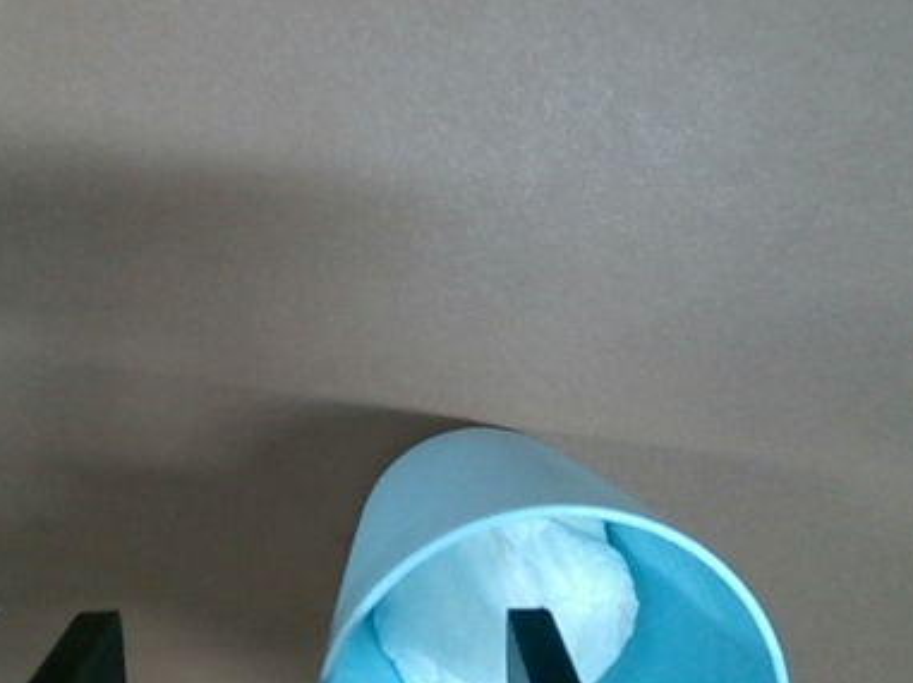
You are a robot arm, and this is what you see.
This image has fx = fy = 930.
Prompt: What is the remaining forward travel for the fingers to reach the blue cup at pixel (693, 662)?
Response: It's 0.5 centimeters.

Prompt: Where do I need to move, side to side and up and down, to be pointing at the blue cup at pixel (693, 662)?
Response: 6.9 centimeters to the right and 0.7 centimeters down in the gripper's own frame.

